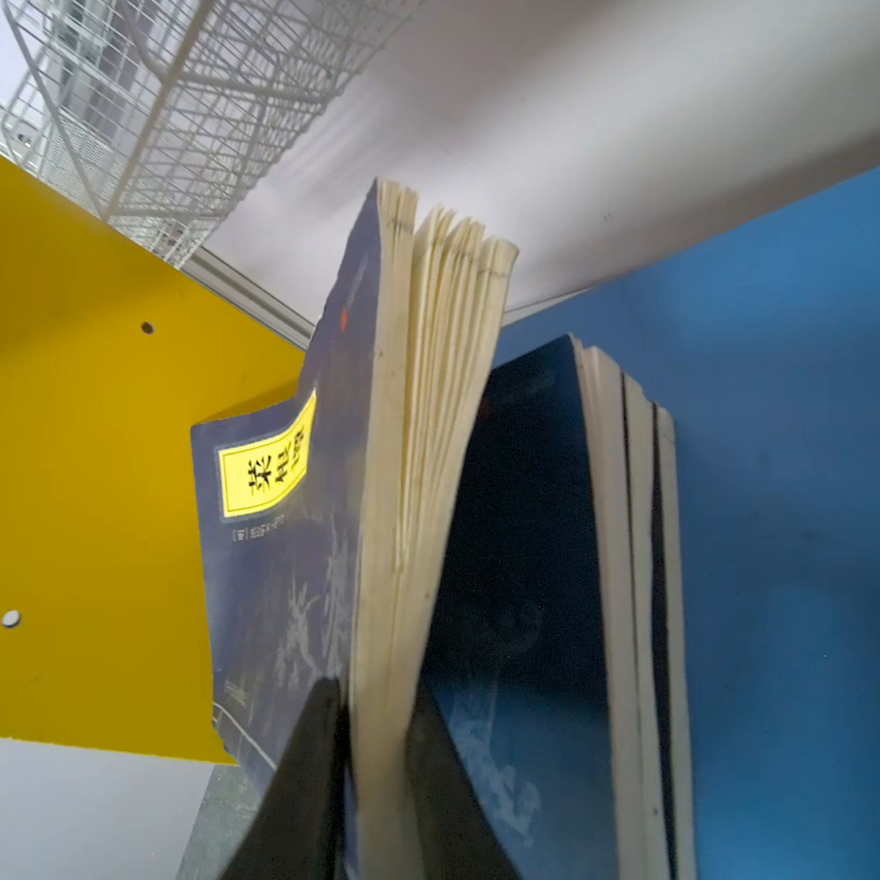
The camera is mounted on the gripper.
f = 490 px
Q: Which of the yellow label at x=265, y=468 or the book at x=377, y=526 could a straight wire from the camera reach using the shorter length?
A: the book
Q: Hit the yellow label at x=265, y=468 sideways toward the nearest side edge of the frame. Which way is that, right or left?
A: left
